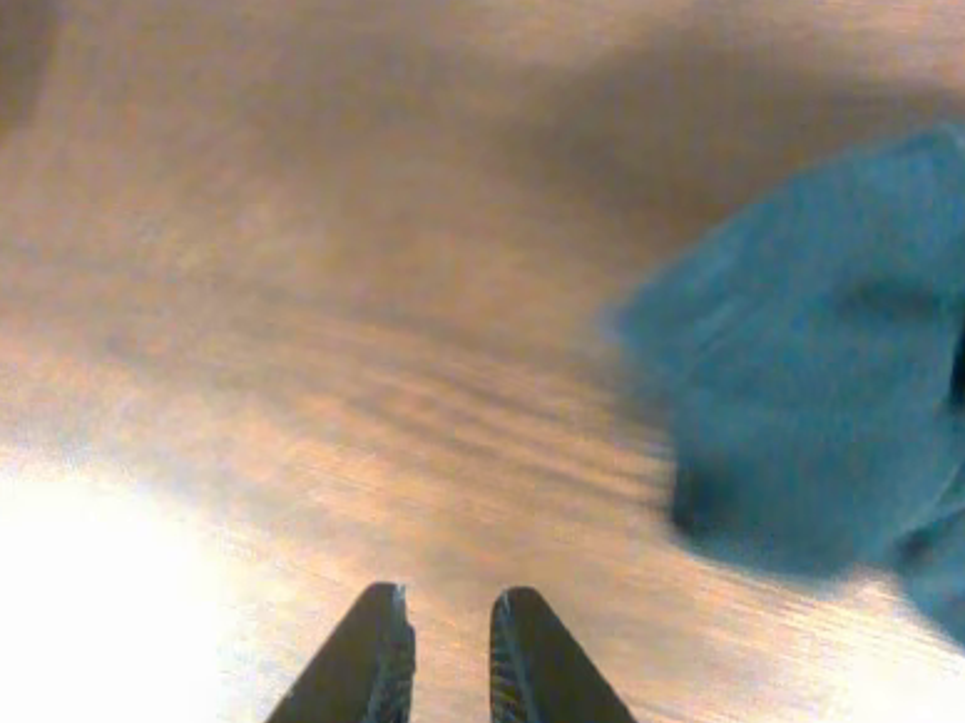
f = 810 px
How far is the cloth at (938, 349) displaced sideways from the gripper fingers? I need it in millimetres.
172mm to the right

What is the remaining forward travel for the fingers to reach the cloth at (938, 349)? I need it in millimetres.
around 185mm

